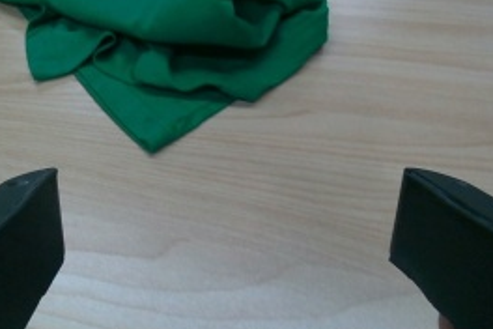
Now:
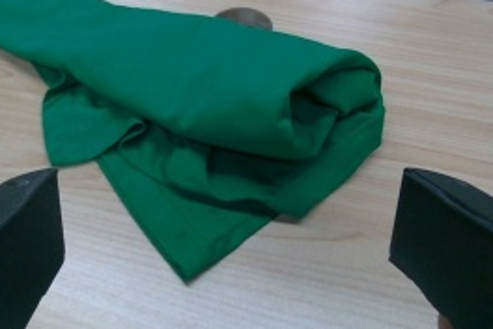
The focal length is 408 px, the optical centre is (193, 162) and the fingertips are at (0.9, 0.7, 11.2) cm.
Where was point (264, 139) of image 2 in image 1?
[211, 22]
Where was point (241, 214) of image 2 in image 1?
[201, 101]
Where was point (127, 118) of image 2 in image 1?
[99, 34]
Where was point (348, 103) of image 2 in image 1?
out of view
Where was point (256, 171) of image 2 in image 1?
[213, 65]
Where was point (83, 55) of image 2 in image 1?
out of view
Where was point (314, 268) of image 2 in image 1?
[266, 137]
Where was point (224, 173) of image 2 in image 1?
[185, 70]
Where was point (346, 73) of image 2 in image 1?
out of view
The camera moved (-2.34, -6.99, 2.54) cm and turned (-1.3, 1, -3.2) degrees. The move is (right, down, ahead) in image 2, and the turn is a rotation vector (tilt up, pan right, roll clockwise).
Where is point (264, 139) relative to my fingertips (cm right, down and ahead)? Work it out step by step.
Same point in image 1: (211, 22)
Lens distortion: small
Without the rotation = (211, 22) rotated by (1.3, -1, 3.2) degrees = (212, 13)
Shift in y = 13 - 139 = -126 px
Pixels from centre = 13 - 162 = -149 px
Depth = (focal length * move down - pixels from centre * move ahead) / shift = (408 * (-6.99) - (-149) * 2.54) / (-126) = (-2851.92 - (-378.46)) / (-126) = -2473.46 / (-126) = 19.6 cm
Right of the camera = (x - centre x) * depth / focal length = (264 - 193) * 19.6 / 408 = 3.4 cm
Down from the camera = (y - centre y) * depth / focal length = (139 - 162) * 19.6 / 408 = -1.1 cm
Offset = (right, down, depth) - fingertips = (3.4, -1.1, 19.6) - (0.9, 0.7, 11.2) = (2.5, -1.8, 8.4) cm
Between the fingers? no
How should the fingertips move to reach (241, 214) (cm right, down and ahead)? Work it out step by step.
Same point in image 1: (201, 101)
Lens distortion: small
Without the rotation = (201, 101) rotated by (1.3, -1, 3.2) degrees = (198, 92)
Shift in y = 92 - 214 = -122 px
Pixels from centre = 92 - 162 = -70 px
Depth = (focal length * move down - pixels from centre * move ahead) / shift = (408 * (-6.99) - (-70) * 2.54) / (-122) = (-2851.92 - (-177.8)) / (-122) = -2674.12 / (-122) = 21.9 cm
Right of the camera = (x - centre x) * depth / focal length = (241 - 193) * 21.9 / 408 = 2.6 cm
Down from the camera = (y - centre y) * depth / focal length = (214 - 162) * 21.9 / 408 = 2.8 cm
Offset = (right, down, depth) - fingertips = (2.6, 2.8, 21.9) - (0.9, 0.7, 11.2) = (1.7, 2.1, 10.7) cm
Between the fingers? no
